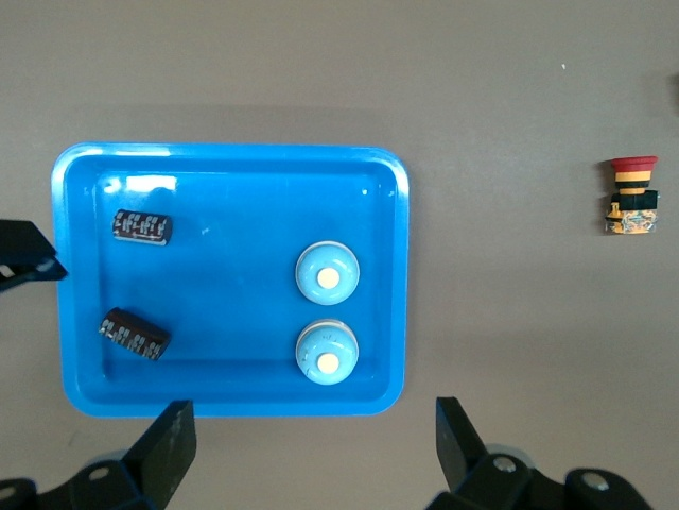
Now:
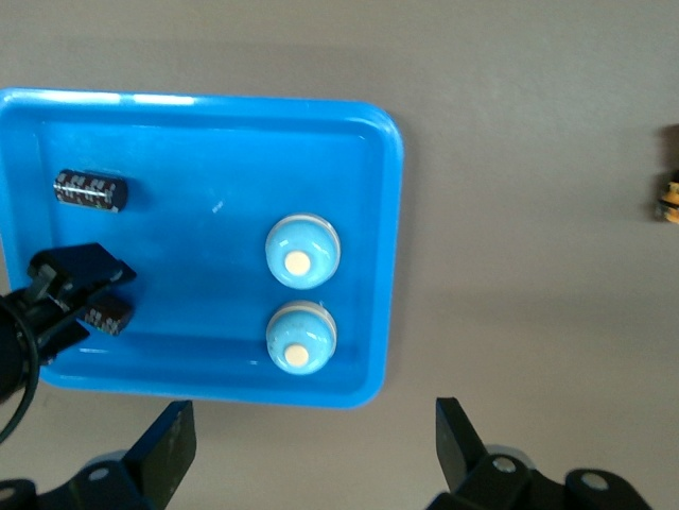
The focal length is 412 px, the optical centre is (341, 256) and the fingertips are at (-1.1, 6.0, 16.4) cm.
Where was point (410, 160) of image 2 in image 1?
[413, 193]
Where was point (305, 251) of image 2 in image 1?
[334, 268]
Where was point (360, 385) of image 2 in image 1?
[381, 392]
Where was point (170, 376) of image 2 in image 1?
[202, 396]
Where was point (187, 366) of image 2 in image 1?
[220, 386]
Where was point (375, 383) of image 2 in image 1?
[395, 389]
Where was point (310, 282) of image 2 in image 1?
[337, 296]
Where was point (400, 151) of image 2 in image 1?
[406, 183]
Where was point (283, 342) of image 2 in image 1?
[316, 352]
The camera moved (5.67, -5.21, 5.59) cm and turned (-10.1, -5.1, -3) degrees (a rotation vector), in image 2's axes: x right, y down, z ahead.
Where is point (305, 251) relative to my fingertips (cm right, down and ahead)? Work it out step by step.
Match in image 1: (334, 268)
Lens distortion: small
Without the rotation = (334, 268) rotated by (10.1, 5.1, 3) degrees = (372, 195)
Shift in x = 372 − 305 = 67 px
Pixels from centre = 372 − 341 = 31 px
Depth = (focal length × move right − pixels from centre × move ahead) ÷ shift = (412 × 5.67 − 31 × 5.59) ÷ 67 = (2336.04 − 173.29) ÷ 67 = 2162.75 ÷ 67 = 32.3 cm
Right of the camera = (x − centre x) × depth ÷ focal length = (305 − 341) × 32.3 ÷ 412 = -2.8 cm
Down from the camera = (y − centre y) × depth ÷ focal length = (251 − 256) × 32.3 ÷ 412 = -0.4 cm
From the fingertips = (right, down, depth) − fingertips = (-2.8, -0.4, 32.3) − (-1.1, 6.0, 16.4) = (-1.7, -6.4, 15.9) cm
Is that point where the fingertips would close? no
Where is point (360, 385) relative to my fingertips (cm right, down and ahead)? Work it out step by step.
Match in image 1: (381, 392)
Lens distortion: small
Without the rotation = (381, 392) rotated by (10.1, 5.1, 3) degrees = (411, 319)
Shift in y = 319 − 385 = -66 px
Pixels from centre = 319 − 256 = 63 px
Depth = (focal length × move down − pixels from centre × move ahead) ÷ shift = (412 × (-5.21) − 63 × 5.59) ÷ (-66) = (-2146.52 − 352.17) ÷ (-66) = -2498.69 ÷ (-66) = 37.9 cm
Right of the camera = (x − centre x) × depth ÷ focal length = (360 − 341) × 37.9 ÷ 412 = 1.7 cm
Down from the camera = (y − centre y) × depth ÷ focal length = (385 − 256) × 37.9 ÷ 412 = 11.9 cm
From the fingertips = (right, down, depth) − fingertips = (1.7, 11.9, 37.9) − (-1.1, 6.0, 16.4) = (2.8, 5.9, 21.5) cm
Is that point where the fingertips would close? no
